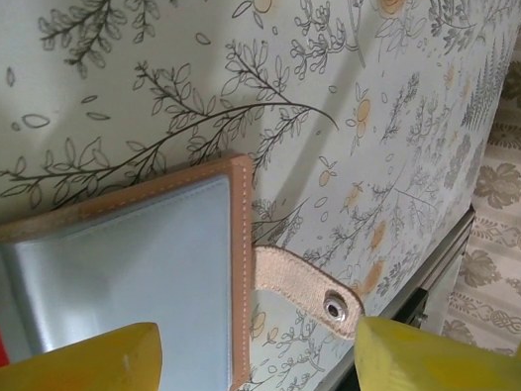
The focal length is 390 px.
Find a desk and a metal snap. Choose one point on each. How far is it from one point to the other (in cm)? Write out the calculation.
Desk: pixel (129, 57), depth ≈ 9.3 cm
Metal snap: pixel (335, 307), depth ≈ 13.5 cm
Offset across the image ≈ 9.3 cm
Depth offset = 13.5 - 9.3 = 4.2 cm
Total distance = √(offset across the image² + depth offset²) = √(9.3² + 4.2²) = 10.2 cm
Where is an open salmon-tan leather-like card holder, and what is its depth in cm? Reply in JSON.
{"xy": [240, 256], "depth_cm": 14.0}
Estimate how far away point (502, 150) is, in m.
0.526
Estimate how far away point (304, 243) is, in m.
0.191
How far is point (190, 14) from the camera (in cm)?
10.3
